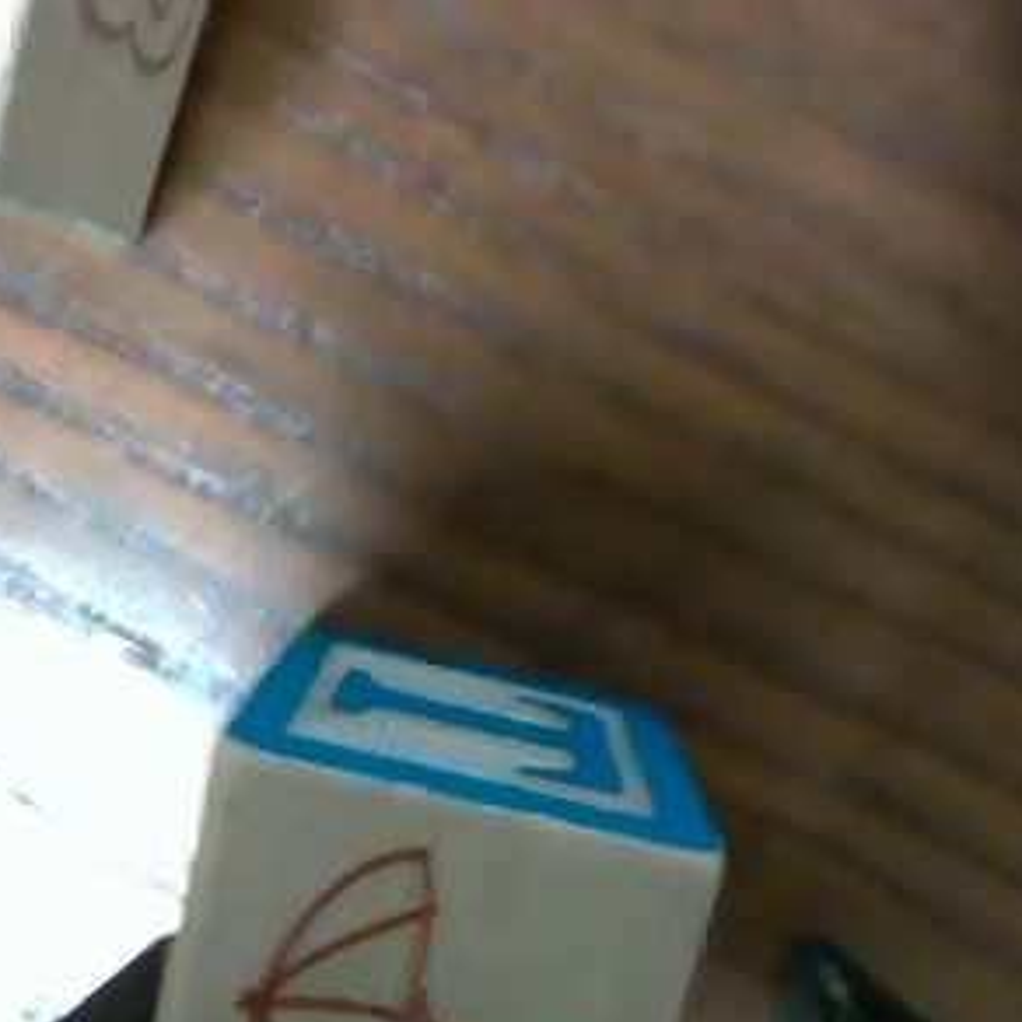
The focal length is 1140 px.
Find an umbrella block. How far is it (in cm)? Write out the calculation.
Position in the image: (463, 855)
Endpoints: (190, 903), (677, 1016)
Size in the image = √((677 − 190)² + (1016 − 903)²) = 500 px
Physical size ≈ 2.9 cm
Depth = focal length × physical size ÷ size in the image = 1140 × 2.9 ÷ 500 = 6.6 cm
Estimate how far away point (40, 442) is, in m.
0.089
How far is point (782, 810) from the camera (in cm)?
9.4
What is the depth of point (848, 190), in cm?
8.3
